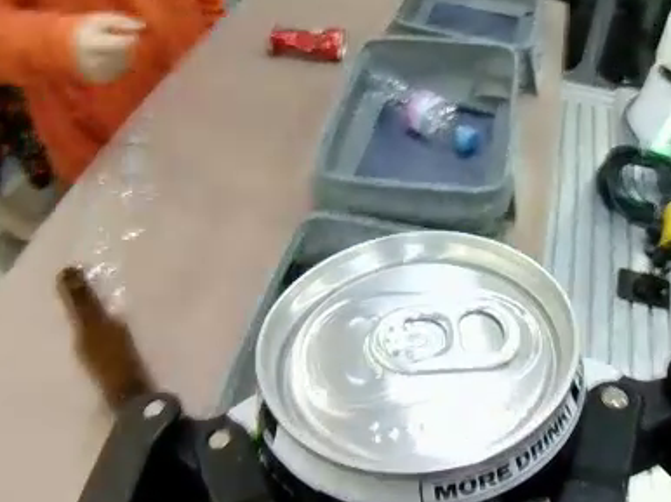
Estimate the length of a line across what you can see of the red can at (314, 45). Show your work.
Real size ≈ 12.0 cm
Opposite edges: (270, 45), (345, 45)
Size in the image = 345 − 270 = 75 px
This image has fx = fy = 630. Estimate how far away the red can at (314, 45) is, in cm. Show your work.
Distance from the camera = focal length × real size ÷ size in the image = 630 × 12.0 ÷ 75 = 100.8 cm
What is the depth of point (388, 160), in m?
0.81
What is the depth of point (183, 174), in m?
0.77
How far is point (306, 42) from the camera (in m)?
0.97
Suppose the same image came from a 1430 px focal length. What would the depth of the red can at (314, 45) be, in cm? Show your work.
Distance from the camera = focal length × real size ÷ size in the image = 1430 × 12.0 ÷ 75 = 228.8 cm
